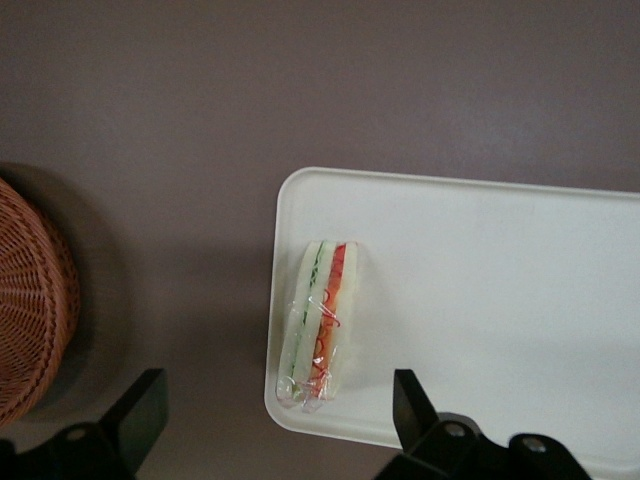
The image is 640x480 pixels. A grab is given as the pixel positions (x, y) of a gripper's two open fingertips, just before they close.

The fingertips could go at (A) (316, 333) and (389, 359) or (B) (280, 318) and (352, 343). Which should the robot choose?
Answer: B

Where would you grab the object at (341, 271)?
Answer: [[278, 320], [355, 341]]

